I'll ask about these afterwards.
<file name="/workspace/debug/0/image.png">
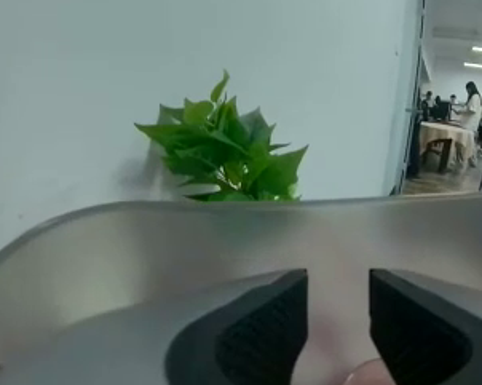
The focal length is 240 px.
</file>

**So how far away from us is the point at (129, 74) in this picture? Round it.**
The point at (129, 74) lies at roughly 12 inches from the camera.

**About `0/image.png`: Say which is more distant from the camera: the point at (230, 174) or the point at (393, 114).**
Of the point at (230, 174) and the point at (393, 114), the more remote from the camera is the point at (393, 114).

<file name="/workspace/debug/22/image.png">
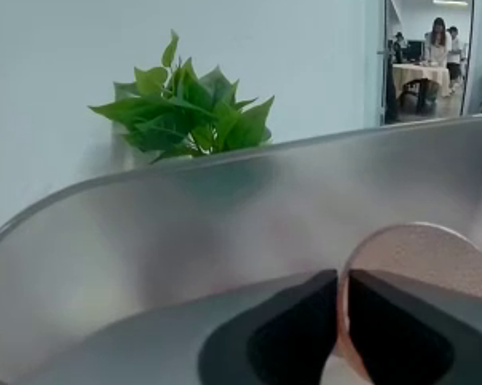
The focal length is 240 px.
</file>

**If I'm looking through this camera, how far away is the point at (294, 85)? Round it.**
The point at (294, 85) appears at a camera distance of 27 inches.

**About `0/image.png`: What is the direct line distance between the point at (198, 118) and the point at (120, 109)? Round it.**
The direct distance between the point at (198, 118) and the point at (120, 109) works out to 4 inches.

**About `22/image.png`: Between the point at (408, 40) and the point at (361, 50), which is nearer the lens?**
Between the point at (361, 50) and the point at (408, 40), the one closer to the camera is the point at (361, 50).

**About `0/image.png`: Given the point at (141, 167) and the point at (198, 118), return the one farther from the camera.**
Seen from the camera, of the point at (141, 167) and the point at (198, 118) the further one is the point at (141, 167).

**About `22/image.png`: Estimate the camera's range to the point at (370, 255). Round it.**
The range from the camera to the point at (370, 255) is 4 inches.

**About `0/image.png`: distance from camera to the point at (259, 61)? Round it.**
The point at (259, 61) lies at roughly 17 inches from the camera.

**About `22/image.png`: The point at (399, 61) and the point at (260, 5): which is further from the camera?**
Of the point at (399, 61) and the point at (260, 5), the one farther from the camera is the point at (399, 61).

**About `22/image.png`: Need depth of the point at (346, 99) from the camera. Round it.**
The point at (346, 99) is at a depth of 46 inches.

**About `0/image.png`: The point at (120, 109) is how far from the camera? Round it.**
Along the camera's viewing axis, the point at (120, 109) is 12 inches out.

